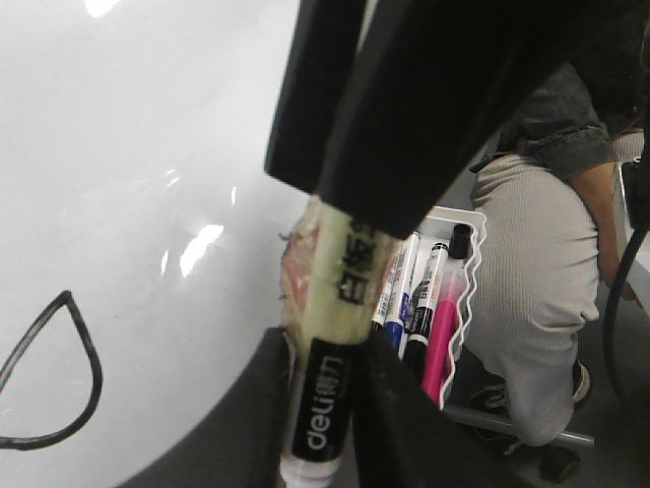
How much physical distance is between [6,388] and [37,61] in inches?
4.63

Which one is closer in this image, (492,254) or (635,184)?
(635,184)

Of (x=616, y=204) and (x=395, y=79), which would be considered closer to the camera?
(x=395, y=79)

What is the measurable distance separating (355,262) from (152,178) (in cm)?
12.5

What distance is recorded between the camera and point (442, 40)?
83 mm

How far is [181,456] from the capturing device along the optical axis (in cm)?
6.7

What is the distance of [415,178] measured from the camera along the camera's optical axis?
0.302 ft

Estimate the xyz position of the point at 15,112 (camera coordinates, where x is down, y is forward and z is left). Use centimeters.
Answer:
(-3.8, 17.4, 10.7)

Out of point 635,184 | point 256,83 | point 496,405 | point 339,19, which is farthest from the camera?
point 496,405

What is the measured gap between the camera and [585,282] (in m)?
0.66

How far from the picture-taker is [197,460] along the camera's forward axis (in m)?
0.07

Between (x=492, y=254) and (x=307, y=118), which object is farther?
(x=492, y=254)

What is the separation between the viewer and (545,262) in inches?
25.51

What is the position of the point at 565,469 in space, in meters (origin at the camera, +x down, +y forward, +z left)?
(0.444, 0.916, -0.434)

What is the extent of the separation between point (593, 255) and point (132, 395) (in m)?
0.66

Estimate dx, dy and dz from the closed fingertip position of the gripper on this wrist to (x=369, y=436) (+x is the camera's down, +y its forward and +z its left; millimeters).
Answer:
(4, -28, -8)

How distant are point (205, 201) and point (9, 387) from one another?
9.4 centimetres

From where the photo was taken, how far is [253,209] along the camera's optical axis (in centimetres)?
22.0

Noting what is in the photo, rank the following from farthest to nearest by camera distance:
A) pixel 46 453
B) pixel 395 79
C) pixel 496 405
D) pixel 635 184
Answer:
pixel 496 405 > pixel 635 184 > pixel 46 453 > pixel 395 79

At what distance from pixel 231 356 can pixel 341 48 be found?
0.393ft

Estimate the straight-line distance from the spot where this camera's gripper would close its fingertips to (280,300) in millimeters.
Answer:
94

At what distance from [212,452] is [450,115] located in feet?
0.21

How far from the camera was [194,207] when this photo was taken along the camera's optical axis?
20.2cm

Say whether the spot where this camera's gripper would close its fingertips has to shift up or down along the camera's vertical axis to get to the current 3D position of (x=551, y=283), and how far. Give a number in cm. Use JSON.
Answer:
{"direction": "down", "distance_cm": 4.2}

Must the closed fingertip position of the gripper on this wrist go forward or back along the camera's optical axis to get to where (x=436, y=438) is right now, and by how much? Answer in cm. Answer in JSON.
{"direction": "back", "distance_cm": 4.3}

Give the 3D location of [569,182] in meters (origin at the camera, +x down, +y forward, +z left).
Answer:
(-0.060, 0.732, -0.353)

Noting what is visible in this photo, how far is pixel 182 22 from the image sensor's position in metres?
0.24
